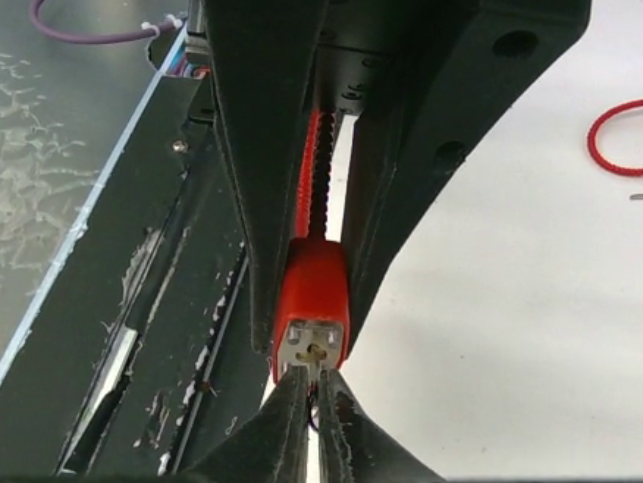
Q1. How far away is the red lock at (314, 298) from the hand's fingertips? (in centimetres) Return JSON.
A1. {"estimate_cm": 2.2}

